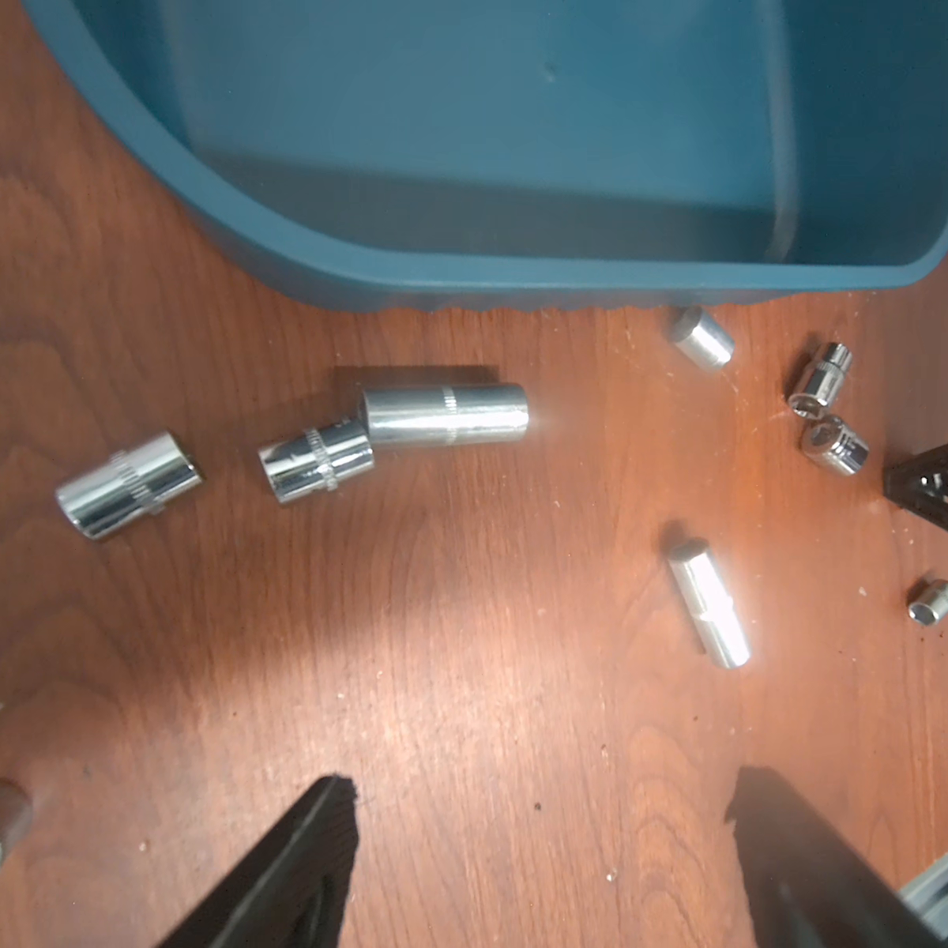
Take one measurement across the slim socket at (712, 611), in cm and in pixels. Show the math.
Actual size ≈ 5.2 cm
Edge pixels: (684, 543), (736, 667)
Size in the image = √((736 − 684)² + (667 − 543)²) = 134 px
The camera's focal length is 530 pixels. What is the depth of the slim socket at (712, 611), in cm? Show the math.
Depth = focal length × actual size ÷ size in the image = 530 × 5.2 ÷ 134 = 20.6 cm
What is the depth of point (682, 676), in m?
0.214
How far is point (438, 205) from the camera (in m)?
0.159
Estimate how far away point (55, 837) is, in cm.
12.5
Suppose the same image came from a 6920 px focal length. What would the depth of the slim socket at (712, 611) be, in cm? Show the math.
Depth = focal length × actual size ÷ size in the image = 6920 × 5.2 ÷ 134 = 268.5 cm
